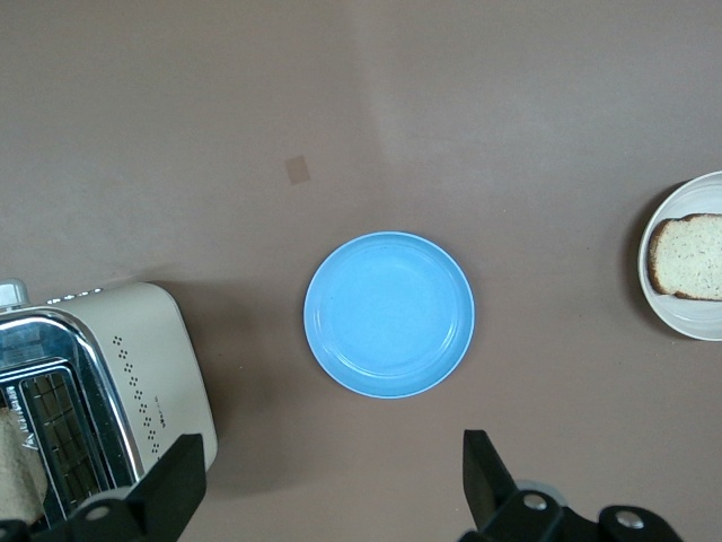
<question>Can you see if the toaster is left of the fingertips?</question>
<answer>Yes.</answer>
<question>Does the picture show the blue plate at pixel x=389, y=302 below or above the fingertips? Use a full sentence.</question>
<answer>In the picture, the blue plate at pixel x=389, y=302 is above the fingertips.</answer>
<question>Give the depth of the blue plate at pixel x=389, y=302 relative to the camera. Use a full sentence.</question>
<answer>Measured from the camera, the blue plate is 52.3 cm away.</answer>
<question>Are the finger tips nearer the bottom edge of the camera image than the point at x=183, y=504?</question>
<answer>No.</answer>
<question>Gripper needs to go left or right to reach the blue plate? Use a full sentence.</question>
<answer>With respect to the fingers, the blue plate is located on the right.</answer>
